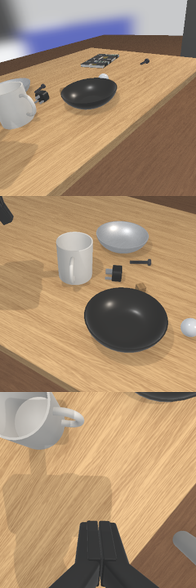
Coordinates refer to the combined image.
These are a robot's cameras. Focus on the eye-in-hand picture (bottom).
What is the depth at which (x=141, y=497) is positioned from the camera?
329mm

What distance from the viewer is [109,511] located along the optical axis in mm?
331

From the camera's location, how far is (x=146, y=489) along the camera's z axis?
327mm

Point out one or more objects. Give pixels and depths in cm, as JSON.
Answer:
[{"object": "mug", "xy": [26, 417], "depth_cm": 31.0}]

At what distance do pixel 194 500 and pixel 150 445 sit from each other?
0.76m

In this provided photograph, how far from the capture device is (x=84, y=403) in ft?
1.03

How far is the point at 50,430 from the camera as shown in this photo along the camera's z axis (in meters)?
0.26

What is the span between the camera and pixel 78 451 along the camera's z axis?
320 mm

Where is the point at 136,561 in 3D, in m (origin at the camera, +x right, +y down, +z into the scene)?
(0.194, 0.363, 0.998)

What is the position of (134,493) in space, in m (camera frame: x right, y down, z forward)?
(0.059, 0.005, 0.328)

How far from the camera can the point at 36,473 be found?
1.061 feet

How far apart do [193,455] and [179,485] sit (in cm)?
5.3

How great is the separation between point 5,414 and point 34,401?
0.06m

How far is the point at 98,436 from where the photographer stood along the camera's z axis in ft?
1.04
